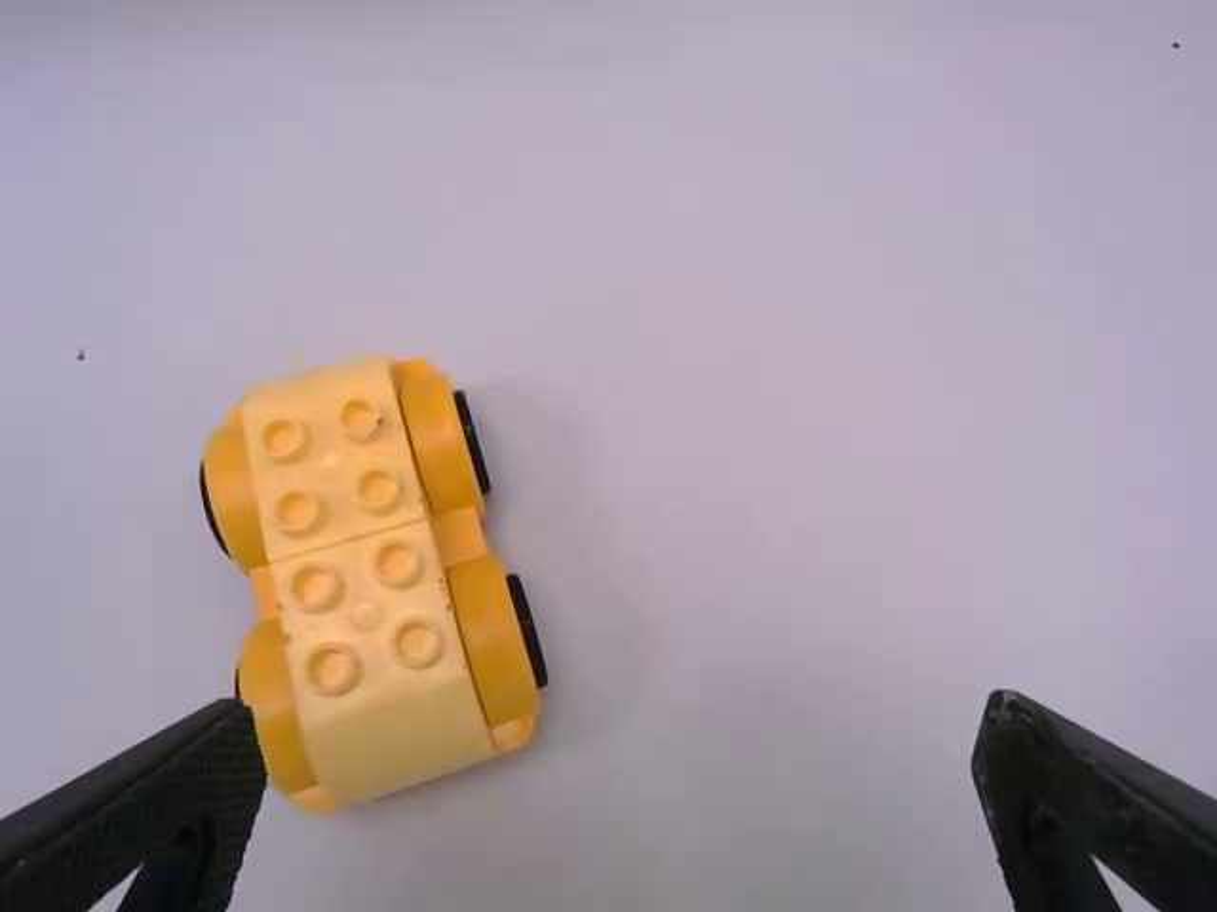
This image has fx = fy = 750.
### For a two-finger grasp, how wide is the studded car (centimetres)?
around 5.1 centimetres

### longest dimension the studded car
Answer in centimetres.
around 9.0 centimetres

